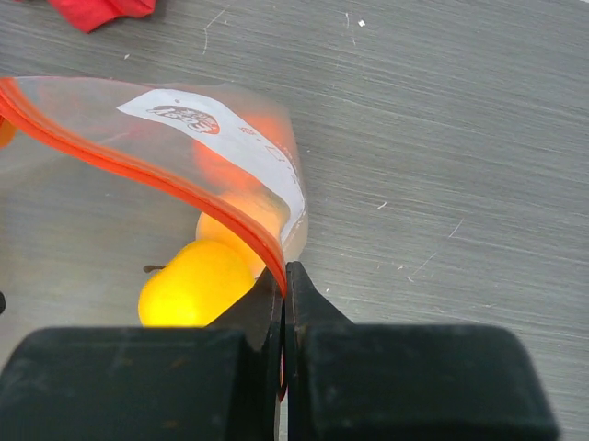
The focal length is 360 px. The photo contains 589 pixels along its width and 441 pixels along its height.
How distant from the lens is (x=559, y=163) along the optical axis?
43.6 cm

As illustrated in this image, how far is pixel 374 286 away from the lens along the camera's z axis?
1.314ft

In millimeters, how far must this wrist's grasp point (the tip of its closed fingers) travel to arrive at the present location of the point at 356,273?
263

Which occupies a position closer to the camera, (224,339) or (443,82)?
(224,339)

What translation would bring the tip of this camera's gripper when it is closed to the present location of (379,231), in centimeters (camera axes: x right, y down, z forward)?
(10.3, -1.0, 25.5)

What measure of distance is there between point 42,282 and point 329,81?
36.7 centimetres

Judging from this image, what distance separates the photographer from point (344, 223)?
0.399 metres

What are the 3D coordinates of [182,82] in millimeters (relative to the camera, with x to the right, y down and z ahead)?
(-114, -152, 384)

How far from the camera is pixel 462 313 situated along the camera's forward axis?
41.2 cm

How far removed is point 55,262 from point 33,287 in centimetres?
3.2

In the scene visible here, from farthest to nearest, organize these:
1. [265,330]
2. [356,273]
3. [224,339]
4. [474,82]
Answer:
[474,82], [356,273], [265,330], [224,339]

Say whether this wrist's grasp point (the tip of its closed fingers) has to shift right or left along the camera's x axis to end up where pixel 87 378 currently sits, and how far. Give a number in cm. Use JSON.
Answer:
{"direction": "left", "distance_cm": 1.6}

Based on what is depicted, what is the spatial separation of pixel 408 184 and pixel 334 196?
87 mm

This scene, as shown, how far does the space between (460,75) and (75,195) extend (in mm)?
450

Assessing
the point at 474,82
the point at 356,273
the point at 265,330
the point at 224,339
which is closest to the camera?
the point at 224,339

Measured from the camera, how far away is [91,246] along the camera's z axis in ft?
1.198

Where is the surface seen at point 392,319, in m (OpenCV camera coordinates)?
(0.115, 0.106, 0.402)

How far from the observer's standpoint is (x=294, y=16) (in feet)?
1.320

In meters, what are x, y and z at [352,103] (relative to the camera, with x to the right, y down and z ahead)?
(0.070, -0.137, 0.406)

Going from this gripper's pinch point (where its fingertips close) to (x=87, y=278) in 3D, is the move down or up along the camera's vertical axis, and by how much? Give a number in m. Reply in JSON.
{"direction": "down", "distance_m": 0.037}

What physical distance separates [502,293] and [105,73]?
0.505m

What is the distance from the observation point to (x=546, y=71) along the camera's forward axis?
1.442 ft

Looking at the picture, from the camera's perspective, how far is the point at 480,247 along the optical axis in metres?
0.419

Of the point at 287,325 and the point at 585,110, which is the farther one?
the point at 585,110

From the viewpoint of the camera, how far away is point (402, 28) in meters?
0.418

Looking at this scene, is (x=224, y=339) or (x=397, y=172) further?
(x=397, y=172)

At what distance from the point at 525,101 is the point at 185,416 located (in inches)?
20.75
